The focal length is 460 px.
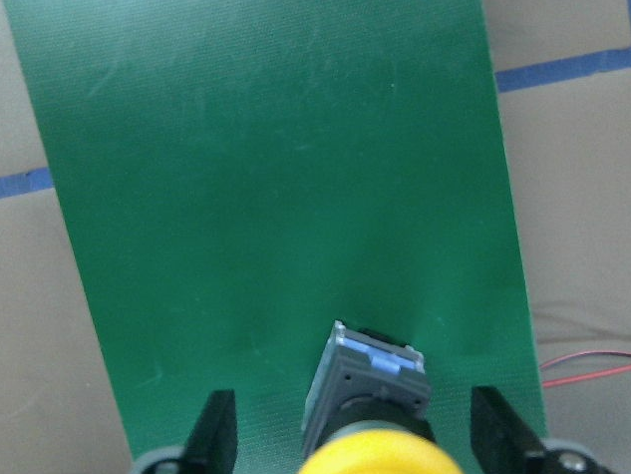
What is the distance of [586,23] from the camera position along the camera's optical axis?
0.707 feet

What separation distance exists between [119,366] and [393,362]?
0.311ft

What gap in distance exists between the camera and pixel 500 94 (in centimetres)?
22.0

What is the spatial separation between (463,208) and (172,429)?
128 mm

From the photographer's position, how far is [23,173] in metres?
0.23

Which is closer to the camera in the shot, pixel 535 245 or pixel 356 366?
pixel 356 366

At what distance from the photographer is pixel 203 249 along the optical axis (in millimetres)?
158

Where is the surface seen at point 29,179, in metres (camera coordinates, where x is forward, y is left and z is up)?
(0.228, 0.141, 0.028)

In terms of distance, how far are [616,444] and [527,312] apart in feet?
0.49

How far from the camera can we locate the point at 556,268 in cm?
23.2

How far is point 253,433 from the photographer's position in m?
0.17

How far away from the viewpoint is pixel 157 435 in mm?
166

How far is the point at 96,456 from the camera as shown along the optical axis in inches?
9.77

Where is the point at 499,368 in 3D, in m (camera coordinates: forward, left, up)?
(0.162, -0.065, -0.046)

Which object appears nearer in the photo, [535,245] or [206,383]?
[206,383]

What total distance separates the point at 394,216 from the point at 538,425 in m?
0.09

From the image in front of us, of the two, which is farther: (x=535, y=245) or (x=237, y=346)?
(x=535, y=245)

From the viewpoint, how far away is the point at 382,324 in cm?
16.1

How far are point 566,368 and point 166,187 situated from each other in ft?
0.71

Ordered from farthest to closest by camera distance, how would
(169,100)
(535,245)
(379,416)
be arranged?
(535,245) > (169,100) > (379,416)

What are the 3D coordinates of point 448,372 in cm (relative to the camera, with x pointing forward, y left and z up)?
(16.3, -4.7, -4.8)

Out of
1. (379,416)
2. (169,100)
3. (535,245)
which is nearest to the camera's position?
(379,416)

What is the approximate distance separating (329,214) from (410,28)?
6.5 centimetres
